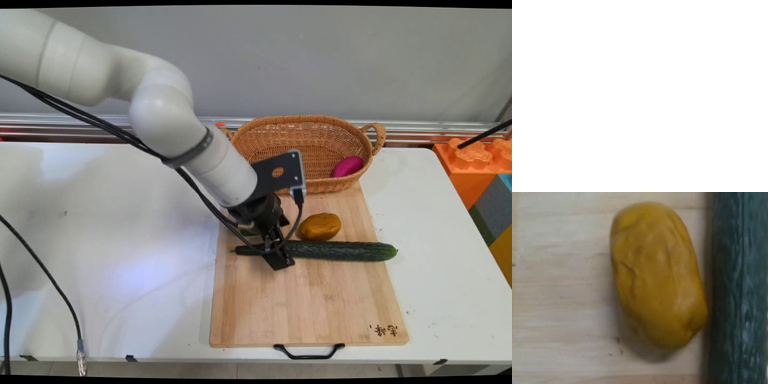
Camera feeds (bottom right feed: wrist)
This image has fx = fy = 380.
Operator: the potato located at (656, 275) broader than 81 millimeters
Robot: no
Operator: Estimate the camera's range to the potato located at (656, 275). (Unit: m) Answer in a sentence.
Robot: The potato located at (656, 275) sits 0.207 meters from the camera.
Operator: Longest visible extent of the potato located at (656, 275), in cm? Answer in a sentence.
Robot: The estimate for the length of the potato located at (656, 275) is 8.8 centimeters.
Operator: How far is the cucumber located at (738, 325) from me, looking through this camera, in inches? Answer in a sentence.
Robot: The distance from the camera to the cucumber located at (738, 325) is 8.5 inches.
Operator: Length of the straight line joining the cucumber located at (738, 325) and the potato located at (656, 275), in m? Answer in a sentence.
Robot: The cucumber located at (738, 325) and the potato located at (656, 275) sit about 0.054 meters from each other.
